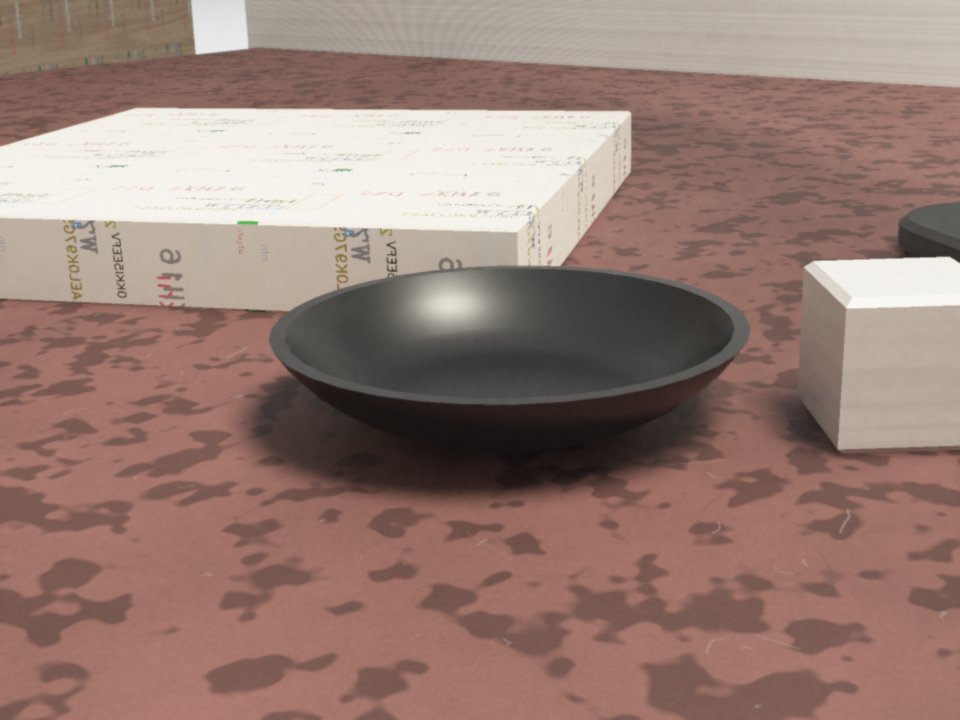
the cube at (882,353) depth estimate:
23cm
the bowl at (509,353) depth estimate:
29cm
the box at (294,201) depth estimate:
36cm
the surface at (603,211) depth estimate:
45cm
